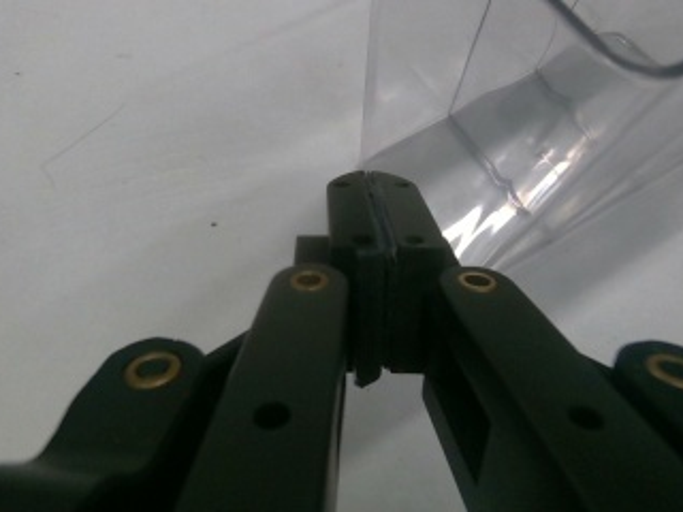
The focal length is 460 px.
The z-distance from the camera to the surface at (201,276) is 151 millimeters.
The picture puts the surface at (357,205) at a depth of 106 millimeters.
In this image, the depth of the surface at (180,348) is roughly 68 millimeters.
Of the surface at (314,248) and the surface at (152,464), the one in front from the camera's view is the surface at (152,464).
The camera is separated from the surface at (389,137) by 170 millimeters.
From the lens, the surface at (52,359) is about 141 millimeters away.
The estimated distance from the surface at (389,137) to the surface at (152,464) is 142 millimeters.
